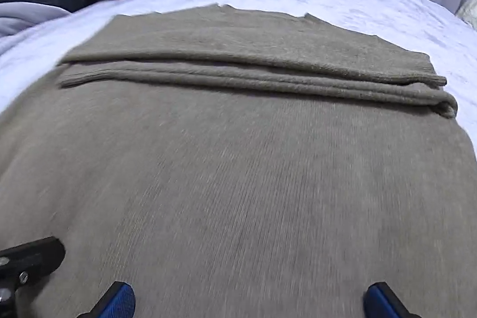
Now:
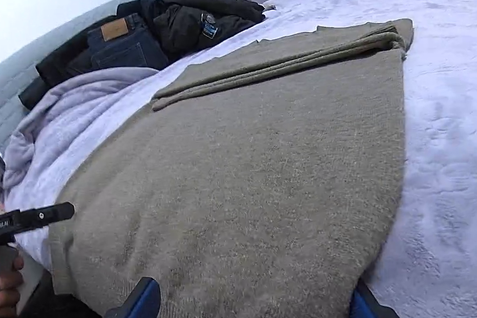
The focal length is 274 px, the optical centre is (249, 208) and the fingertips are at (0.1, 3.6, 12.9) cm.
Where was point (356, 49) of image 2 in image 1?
[413, 100]
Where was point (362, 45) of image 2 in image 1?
[421, 98]
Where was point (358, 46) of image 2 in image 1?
[417, 98]
